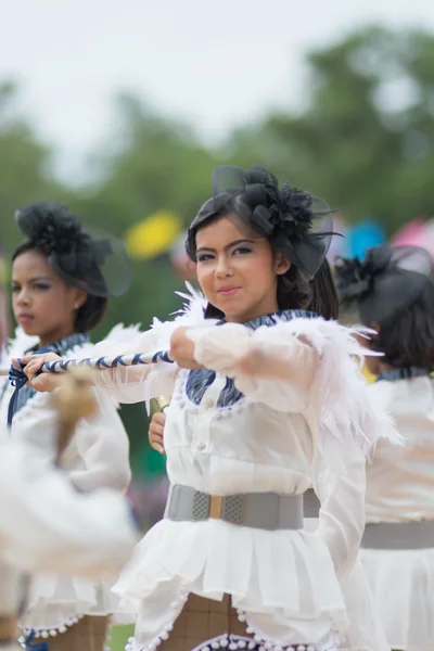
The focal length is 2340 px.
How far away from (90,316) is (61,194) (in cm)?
6516

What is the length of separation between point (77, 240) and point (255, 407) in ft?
10.8

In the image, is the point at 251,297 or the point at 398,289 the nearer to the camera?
the point at 251,297

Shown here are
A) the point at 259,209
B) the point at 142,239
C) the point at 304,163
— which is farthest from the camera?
the point at 304,163

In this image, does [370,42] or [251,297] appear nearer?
[251,297]

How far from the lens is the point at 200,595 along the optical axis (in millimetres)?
5848

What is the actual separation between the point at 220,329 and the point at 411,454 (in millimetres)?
3540

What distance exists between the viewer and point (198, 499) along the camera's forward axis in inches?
237

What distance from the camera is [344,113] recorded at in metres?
64.2

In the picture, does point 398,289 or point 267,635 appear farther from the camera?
point 398,289

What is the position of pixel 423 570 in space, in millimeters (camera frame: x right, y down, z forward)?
(801, 949, 9078)

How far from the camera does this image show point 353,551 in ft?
20.5

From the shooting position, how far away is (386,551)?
919 cm

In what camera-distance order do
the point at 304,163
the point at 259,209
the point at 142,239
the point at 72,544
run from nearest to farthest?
the point at 72,544, the point at 259,209, the point at 142,239, the point at 304,163

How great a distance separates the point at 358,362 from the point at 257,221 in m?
0.85

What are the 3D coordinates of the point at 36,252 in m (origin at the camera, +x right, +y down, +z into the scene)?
(-0.70, -0.29, 9.12)

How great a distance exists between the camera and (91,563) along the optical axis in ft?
13.7

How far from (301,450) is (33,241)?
322 cm

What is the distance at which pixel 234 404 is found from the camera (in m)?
6.06

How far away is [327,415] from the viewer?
20.1 feet

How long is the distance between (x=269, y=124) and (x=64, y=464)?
59659 millimetres

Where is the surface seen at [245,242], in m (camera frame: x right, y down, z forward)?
(0.08, -0.23, 6.35)

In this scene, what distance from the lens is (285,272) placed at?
657 centimetres
